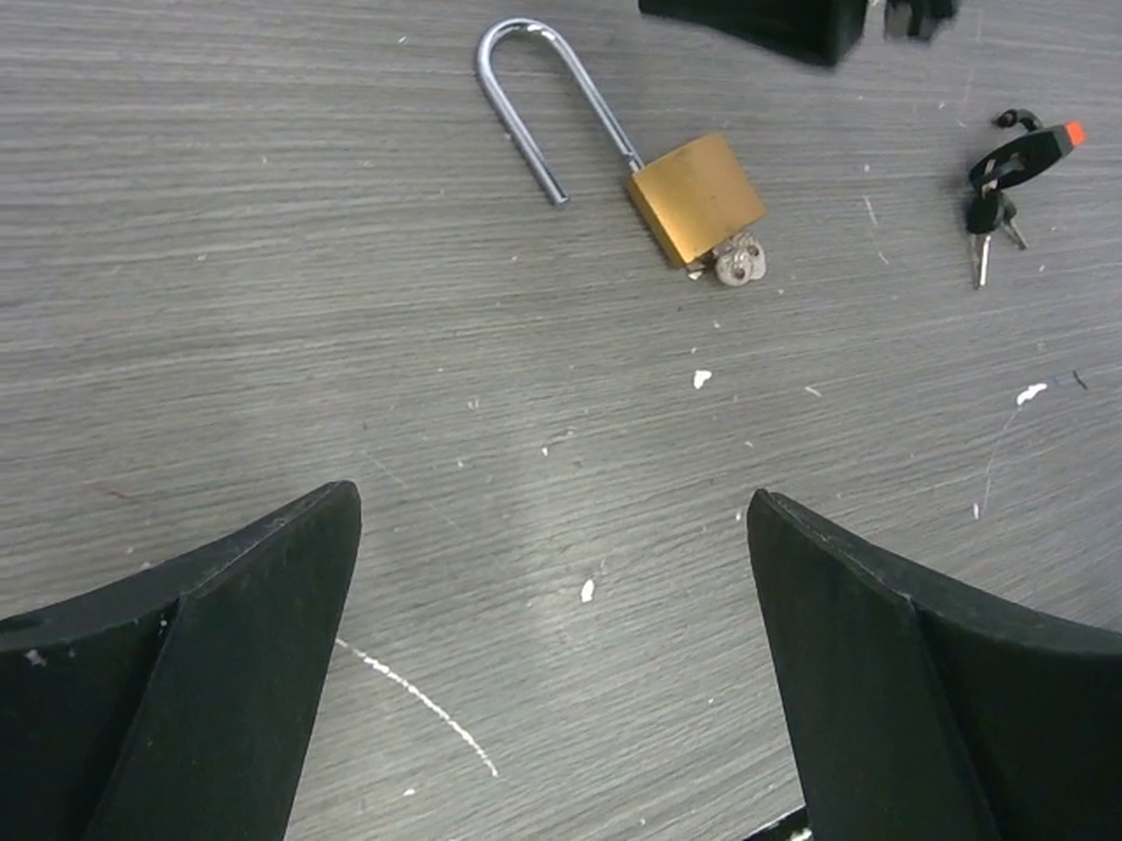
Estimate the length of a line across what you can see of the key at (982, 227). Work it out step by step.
True span ≈ 5.2 cm
Edges: (974, 284), (988, 190)
Apparent span = √((988 − 974)² + (284 − 190)²) = 95 px
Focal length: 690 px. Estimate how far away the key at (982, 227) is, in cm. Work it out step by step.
Distance from the camera = focal length × true span / apparent span = 690 × 5.2 / 95 = 37.8 cm
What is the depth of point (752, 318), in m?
0.322
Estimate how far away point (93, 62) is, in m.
0.224
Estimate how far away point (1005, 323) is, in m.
0.400
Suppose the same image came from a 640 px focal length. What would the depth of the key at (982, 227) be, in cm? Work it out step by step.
Distance from the camera = focal length × true span / apparent span = 640 × 5.2 / 95 = 35.0 cm
